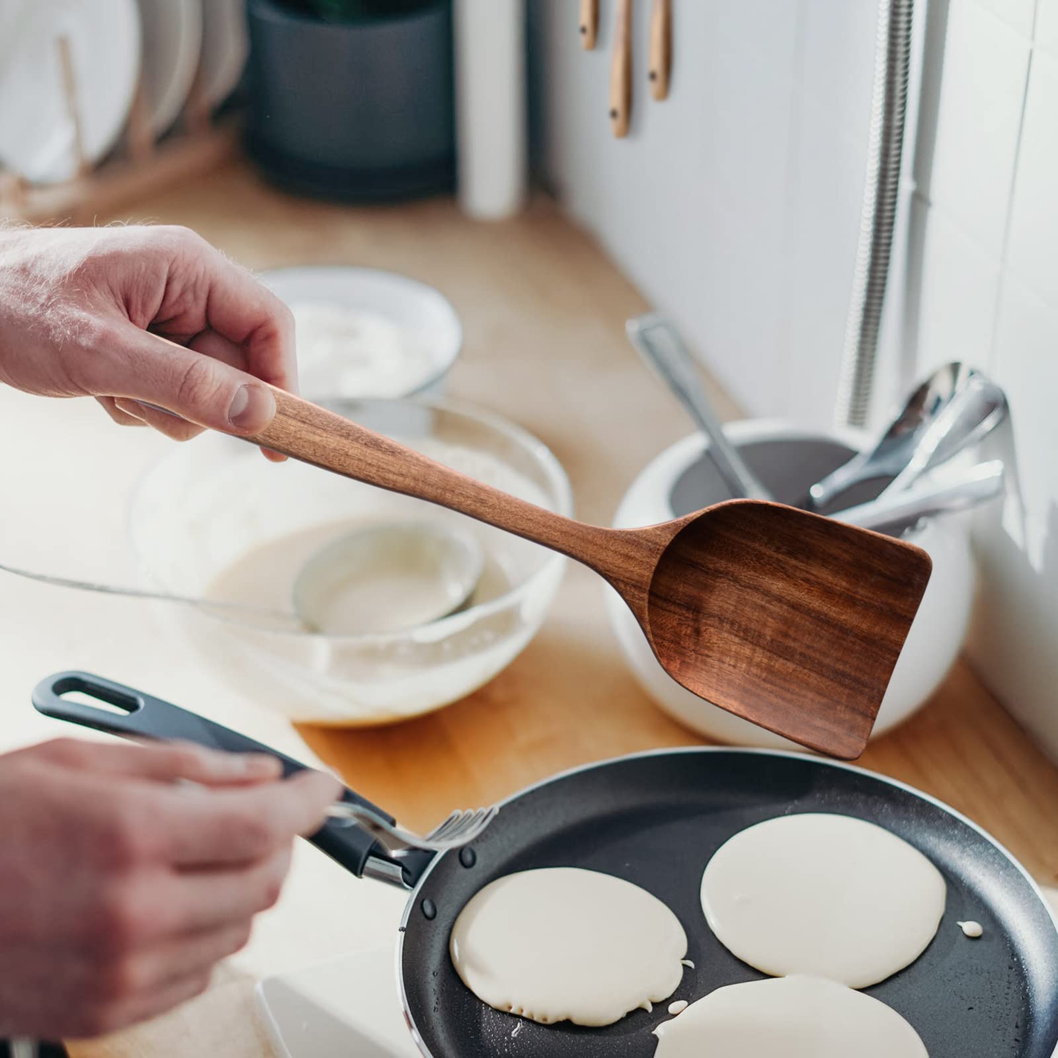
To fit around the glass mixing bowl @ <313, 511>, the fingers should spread 223 millimetres.
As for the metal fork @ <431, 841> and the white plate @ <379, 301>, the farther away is the white plate.
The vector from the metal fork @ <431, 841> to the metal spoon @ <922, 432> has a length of 324 millimetres.
